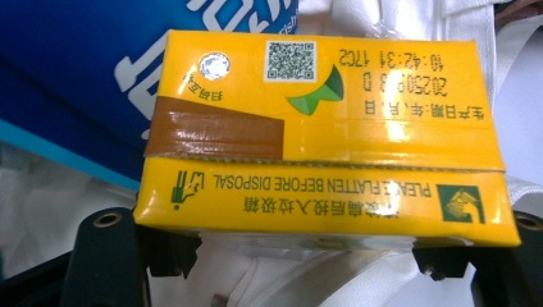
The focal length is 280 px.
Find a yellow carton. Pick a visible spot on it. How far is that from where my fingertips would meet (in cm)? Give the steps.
Where the fingertips would meet: pixel (295, 172), depth ≈ 11.4 cm
Yellow carton: pixel (323, 143), depth ≈ 6.6 cm
Forward = object depth - fingertip depth = 6.6 - 11.4 = -4.8 cm
Right of the fingertips ≈ 0.3 cm
Down from the fingertips ≈ -1.0 cm
Straight-line distance = √(forward² + right² + down²) = √((-4.8)² + 0.3² + (-1.0)²) = 4.9 cm
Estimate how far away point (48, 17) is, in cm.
7.3
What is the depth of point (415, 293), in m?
0.200
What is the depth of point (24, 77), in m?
0.076
